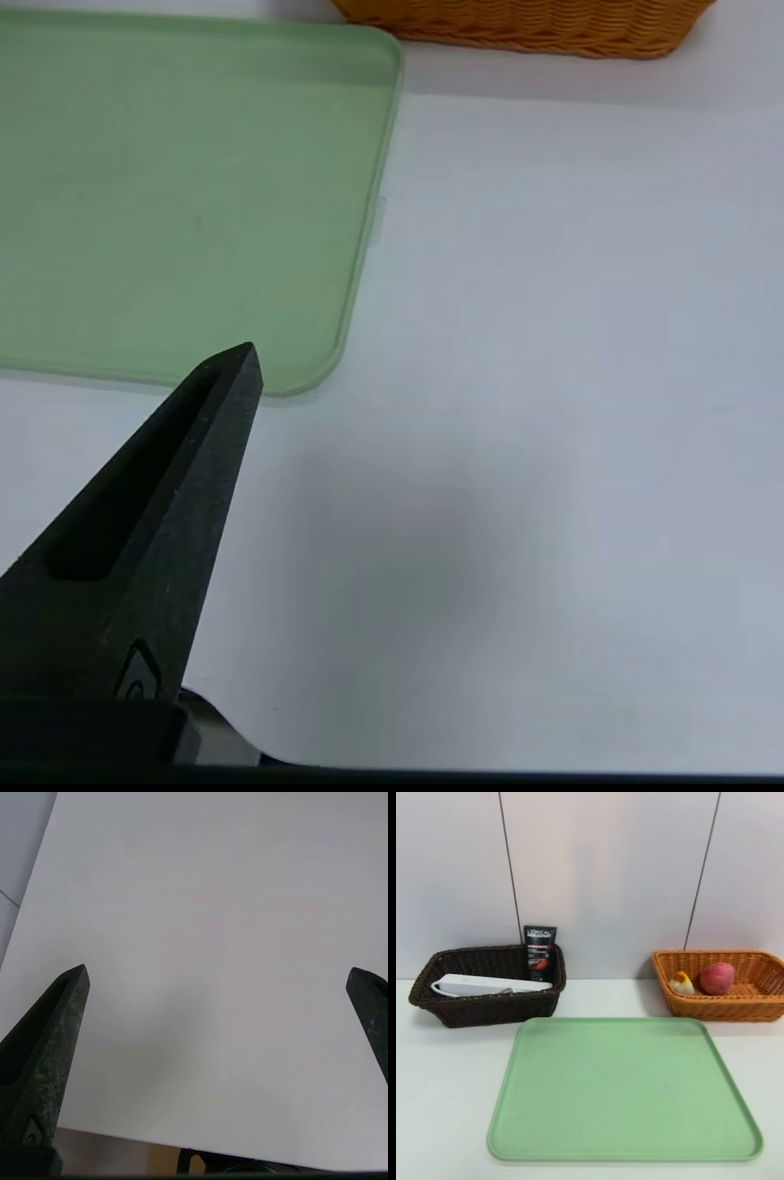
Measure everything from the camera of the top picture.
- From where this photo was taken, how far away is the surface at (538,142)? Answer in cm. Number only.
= 42.9
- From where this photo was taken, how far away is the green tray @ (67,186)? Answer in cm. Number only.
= 46.1
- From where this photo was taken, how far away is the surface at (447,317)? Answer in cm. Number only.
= 39.0
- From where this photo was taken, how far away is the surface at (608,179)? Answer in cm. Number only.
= 41.2
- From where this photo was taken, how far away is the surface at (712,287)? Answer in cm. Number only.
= 37.5
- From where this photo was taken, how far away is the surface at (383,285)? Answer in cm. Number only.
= 40.4
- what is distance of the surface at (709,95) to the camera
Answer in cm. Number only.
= 42.7
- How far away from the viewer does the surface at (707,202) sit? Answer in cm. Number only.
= 39.7
